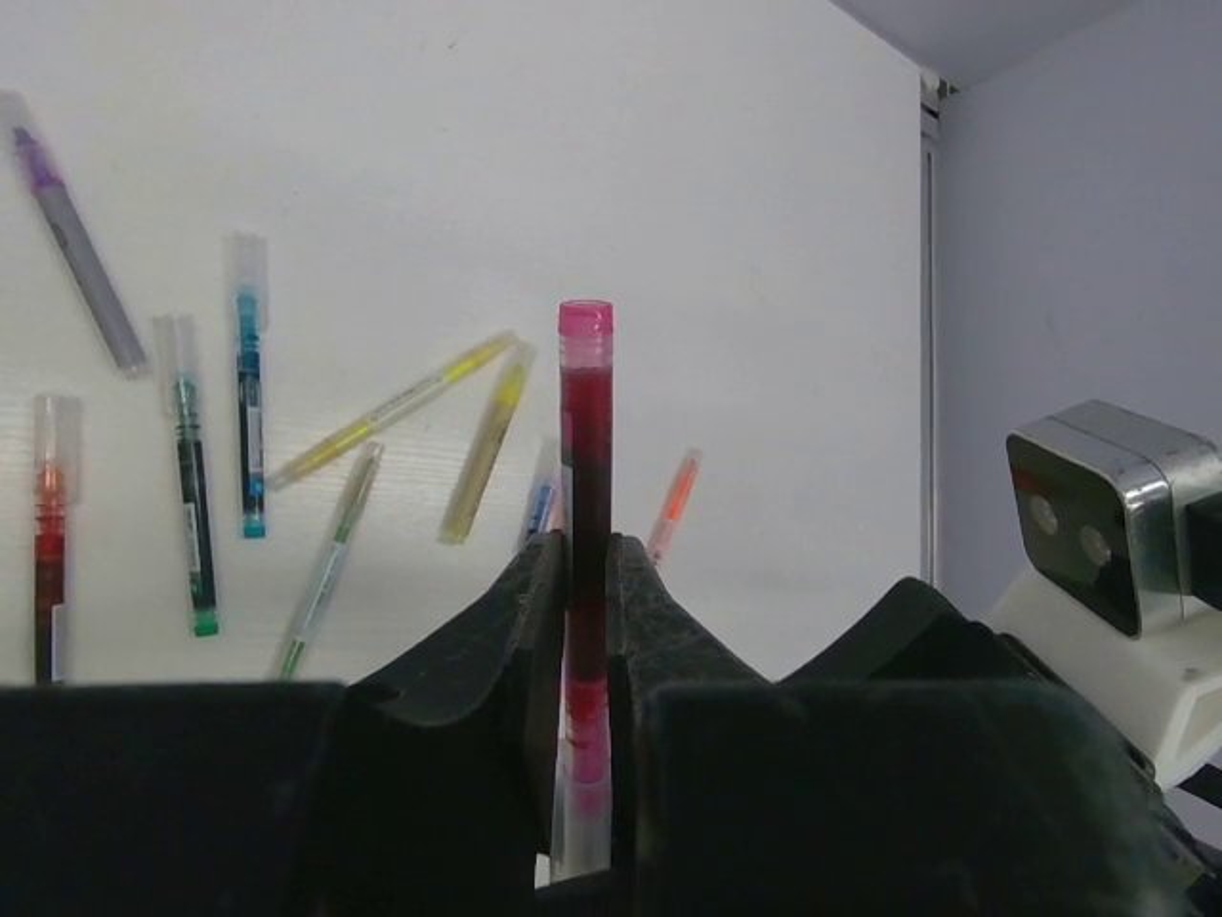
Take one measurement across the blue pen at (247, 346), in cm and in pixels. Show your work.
True size ≈ 14.1 cm
Endpoints: (247, 234), (247, 537)
Size in pixels = 537 − 234 = 303 px
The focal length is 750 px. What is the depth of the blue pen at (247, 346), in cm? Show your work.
Depth = focal length × true size ÷ size in pixels = 750 × 14.1 ÷ 303 = 34.9 cm
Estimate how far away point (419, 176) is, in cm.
39.8
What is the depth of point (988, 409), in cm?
68.1
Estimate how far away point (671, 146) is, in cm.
50.4
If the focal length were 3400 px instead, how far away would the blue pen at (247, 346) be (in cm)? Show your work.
Depth = focal length × true size ÷ size in pixels = 3400 × 14.1 ÷ 303 = 158.2 cm
